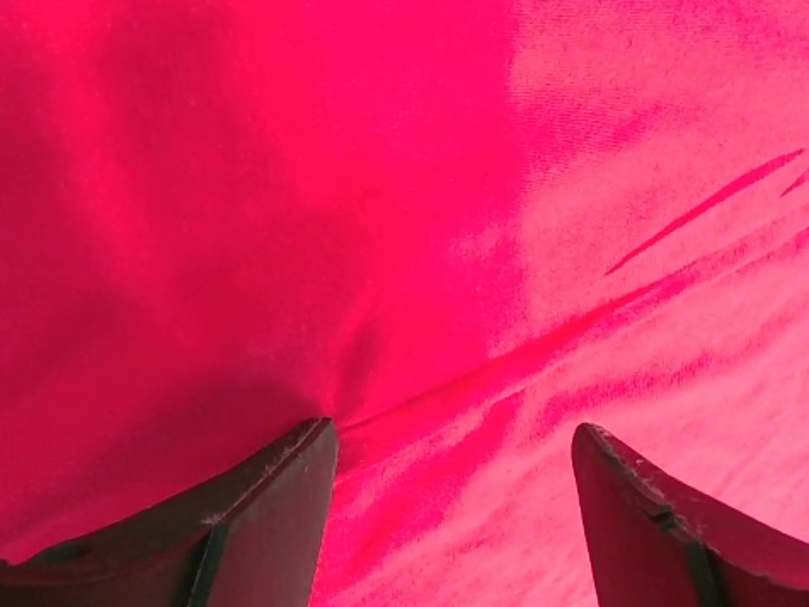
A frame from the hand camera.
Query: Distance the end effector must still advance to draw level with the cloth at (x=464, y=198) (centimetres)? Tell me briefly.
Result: 4.0 cm more.
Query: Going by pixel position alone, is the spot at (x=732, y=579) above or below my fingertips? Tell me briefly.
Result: In the shot, the spot at (x=732, y=579) is below the fingertips.
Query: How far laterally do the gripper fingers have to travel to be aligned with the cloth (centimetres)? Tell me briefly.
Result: Close to 0.3 cm right.
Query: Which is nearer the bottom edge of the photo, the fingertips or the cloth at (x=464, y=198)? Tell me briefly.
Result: The fingertips are closer to the bottom edge than the cloth at (x=464, y=198).
